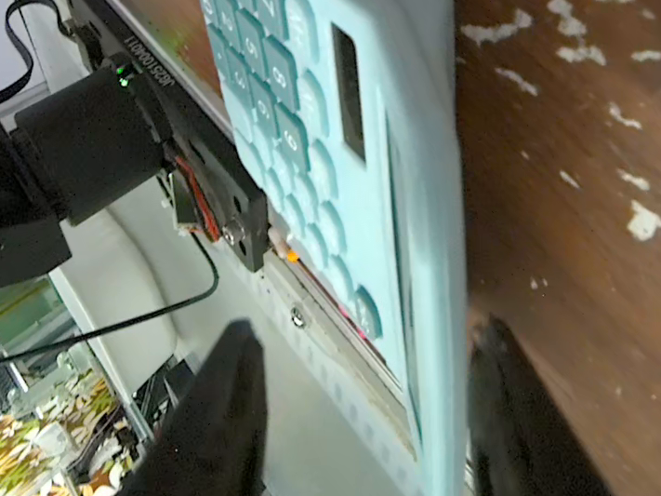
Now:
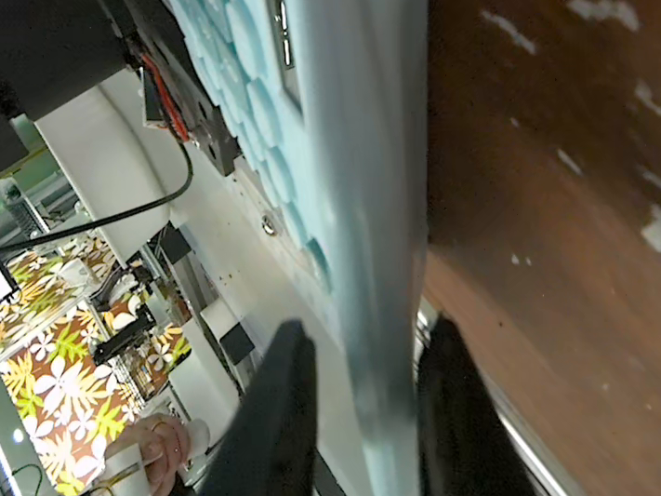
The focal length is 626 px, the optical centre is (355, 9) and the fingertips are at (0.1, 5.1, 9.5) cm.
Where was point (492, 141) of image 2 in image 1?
[509, 177]
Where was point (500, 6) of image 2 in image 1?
[509, 62]
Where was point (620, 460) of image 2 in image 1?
[639, 468]
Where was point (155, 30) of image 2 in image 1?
[194, 132]
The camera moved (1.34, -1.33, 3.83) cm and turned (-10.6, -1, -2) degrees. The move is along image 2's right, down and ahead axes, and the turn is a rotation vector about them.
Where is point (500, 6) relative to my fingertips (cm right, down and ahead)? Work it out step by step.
In image 1: (509, 62)
Lens distortion: small, but non-square pixels can throw off triangulation
Depth by eye ≈ 10.2 cm
Right of the camera = (x - centre x) * depth / focal length = (500 - 355) * 10.2 / 626 = 2.4 cm
Down from the camera = (y - centre y) * depth / focal length = (6 - 9) * 10.2 / 626 = 0.0 cm
Offset = (right, down, depth) - fingertips = (2.4, 0.0, 10.2) - (0.1, 5.1, 9.5) = (2.3, -5.1, 0.7) cm
If I closed now, would that point be between the fingertips? no
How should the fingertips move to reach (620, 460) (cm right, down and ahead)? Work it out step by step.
In image 1: (639, 468)
Lens distortion: small
With the camera's turn undone = (639, 468) rotated by (10.6, 1, 2) degrees = (608, 321)
Disparity in y = 321 - 460 = -139 px
Pixels from centre = 321 - 9 = 312 px
Depth = (focal length * move down - pixels from centre * move ahead) / disparity = (626 * (-1.33) - 312 * 3.83) / (-139) = (-832.58 - 1194.96) / (-139) = -2027.54 / (-139) = 14.6 cm
Right of the camera ≈ 6.1 cm
Down from the camera ≈ 9.8 cm
Offset = (right, down, depth) - fingertips = (6.1, 9.8, 14.6) - (0.1, 5.1, 9.5) = (6.0, 4.7, 5.1) cm
If I closed now, would that point be between the fingertips? no
